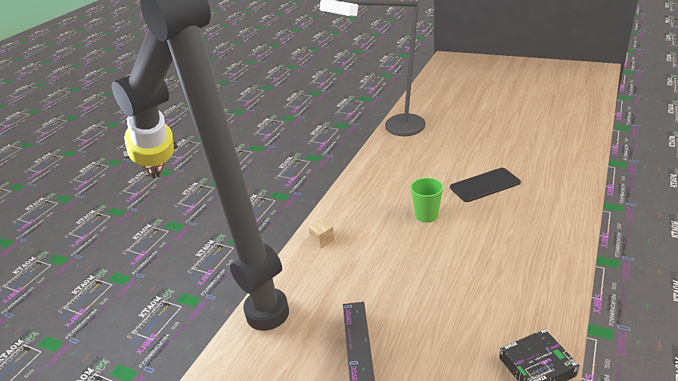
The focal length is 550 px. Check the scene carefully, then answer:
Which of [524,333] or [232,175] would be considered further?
[524,333]

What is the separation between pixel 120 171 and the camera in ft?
9.03

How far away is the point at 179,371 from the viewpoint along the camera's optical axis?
1709 mm

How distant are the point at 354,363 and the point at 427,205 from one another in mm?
415

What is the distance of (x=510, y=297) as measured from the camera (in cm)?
100.6

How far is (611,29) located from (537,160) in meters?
0.67

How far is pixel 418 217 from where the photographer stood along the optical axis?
3.956ft

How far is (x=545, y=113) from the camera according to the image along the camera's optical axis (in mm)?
1551

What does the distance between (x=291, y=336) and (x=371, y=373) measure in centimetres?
18.6

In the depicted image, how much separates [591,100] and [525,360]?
997mm

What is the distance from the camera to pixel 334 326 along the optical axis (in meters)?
0.99

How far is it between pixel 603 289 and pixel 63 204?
90.08 inches

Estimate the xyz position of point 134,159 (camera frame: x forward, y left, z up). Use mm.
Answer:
(1003, 374, 57)

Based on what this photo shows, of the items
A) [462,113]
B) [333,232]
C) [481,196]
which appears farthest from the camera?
[462,113]

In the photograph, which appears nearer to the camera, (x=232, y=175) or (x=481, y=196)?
(x=232, y=175)

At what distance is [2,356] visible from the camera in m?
1.83

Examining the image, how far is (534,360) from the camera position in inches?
33.82

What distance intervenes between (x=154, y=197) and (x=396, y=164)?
1496 millimetres

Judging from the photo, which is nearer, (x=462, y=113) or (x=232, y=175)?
(x=232, y=175)

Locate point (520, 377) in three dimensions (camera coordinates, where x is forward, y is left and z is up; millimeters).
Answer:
(850, -281, -290)

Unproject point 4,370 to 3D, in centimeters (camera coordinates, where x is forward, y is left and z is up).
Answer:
(177.9, 108.1, -58.4)

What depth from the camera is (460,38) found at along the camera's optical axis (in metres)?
1.94

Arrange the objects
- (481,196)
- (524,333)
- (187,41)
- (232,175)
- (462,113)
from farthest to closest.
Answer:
1. (462,113)
2. (481,196)
3. (524,333)
4. (232,175)
5. (187,41)
